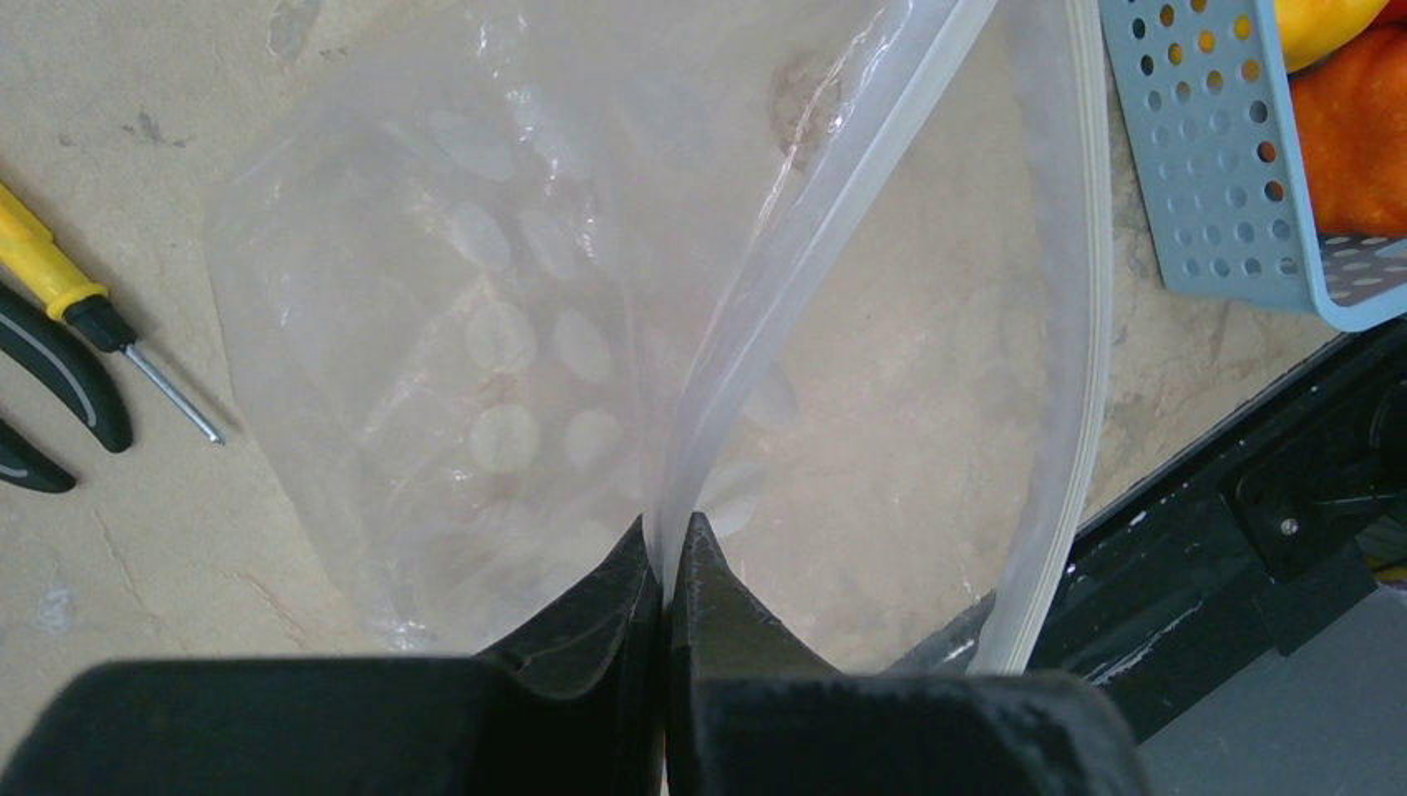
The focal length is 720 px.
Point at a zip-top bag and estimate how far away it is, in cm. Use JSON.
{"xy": [498, 332], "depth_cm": 29.9}
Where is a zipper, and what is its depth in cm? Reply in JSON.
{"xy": [1097, 332], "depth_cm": 33.9}
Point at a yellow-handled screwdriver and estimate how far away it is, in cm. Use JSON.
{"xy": [65, 284], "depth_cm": 25.1}
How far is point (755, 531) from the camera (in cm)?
32.9
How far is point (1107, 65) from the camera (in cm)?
31.6
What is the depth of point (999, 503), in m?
0.348
